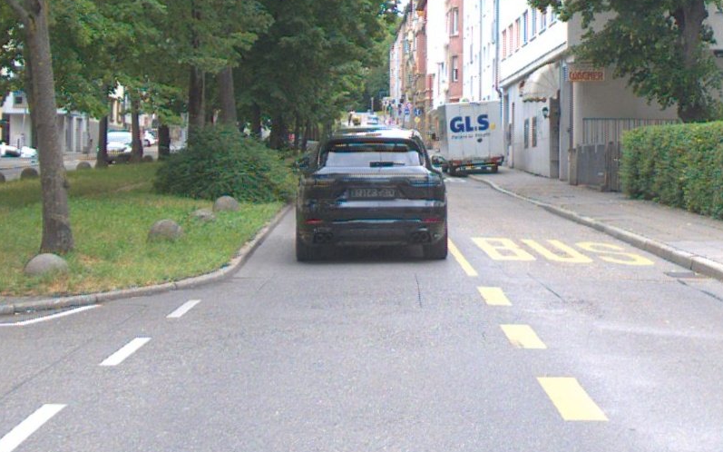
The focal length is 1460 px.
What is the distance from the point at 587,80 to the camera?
46223 millimetres

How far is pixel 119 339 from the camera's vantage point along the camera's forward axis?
11629mm

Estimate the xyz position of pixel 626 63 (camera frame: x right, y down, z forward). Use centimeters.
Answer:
(717, -417, 3923)

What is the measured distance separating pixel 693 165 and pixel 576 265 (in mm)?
10687

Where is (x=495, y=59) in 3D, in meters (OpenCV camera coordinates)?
(6.97, -8.24, 75.64)

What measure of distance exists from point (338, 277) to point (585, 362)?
23.7ft

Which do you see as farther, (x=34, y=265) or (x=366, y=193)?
(x=366, y=193)

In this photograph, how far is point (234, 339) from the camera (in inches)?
453

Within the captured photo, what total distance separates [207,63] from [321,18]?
22122 mm

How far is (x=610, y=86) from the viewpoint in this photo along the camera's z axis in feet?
159

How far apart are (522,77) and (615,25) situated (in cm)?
1910

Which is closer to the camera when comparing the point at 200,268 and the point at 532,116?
the point at 200,268

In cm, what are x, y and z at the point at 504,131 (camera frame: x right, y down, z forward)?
(567, -355, 5762)

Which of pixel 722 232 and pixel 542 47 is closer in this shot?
pixel 722 232

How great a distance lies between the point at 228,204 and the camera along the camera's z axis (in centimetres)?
2635

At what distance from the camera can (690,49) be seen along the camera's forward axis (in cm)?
3893

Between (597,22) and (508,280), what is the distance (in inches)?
1197

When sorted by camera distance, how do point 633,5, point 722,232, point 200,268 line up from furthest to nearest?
point 633,5, point 722,232, point 200,268

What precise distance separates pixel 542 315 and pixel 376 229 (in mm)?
4728

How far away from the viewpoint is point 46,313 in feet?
46.1

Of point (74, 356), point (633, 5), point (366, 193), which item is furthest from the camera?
point (633, 5)

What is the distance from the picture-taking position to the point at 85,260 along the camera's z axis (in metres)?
16.5

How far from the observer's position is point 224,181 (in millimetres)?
30023
